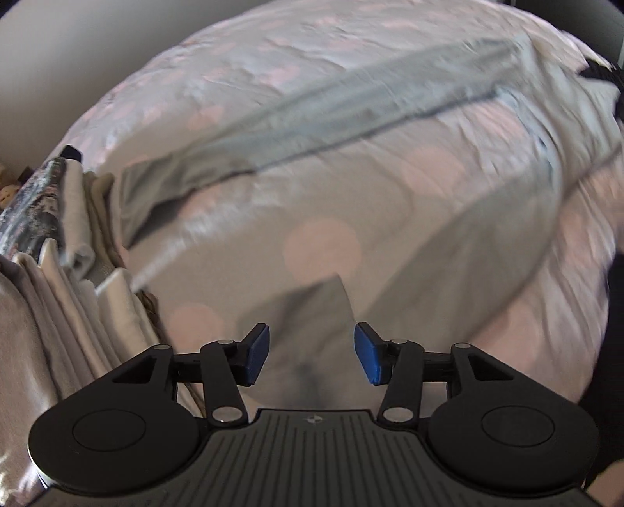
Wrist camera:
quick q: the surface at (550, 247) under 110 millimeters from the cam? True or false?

false

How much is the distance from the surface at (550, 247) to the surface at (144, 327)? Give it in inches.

15.6 inches

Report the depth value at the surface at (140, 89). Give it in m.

0.615 meters

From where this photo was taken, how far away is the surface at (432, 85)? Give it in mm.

347 millimeters

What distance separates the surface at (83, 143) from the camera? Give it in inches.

22.4 inches

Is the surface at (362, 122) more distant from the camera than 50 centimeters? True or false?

false

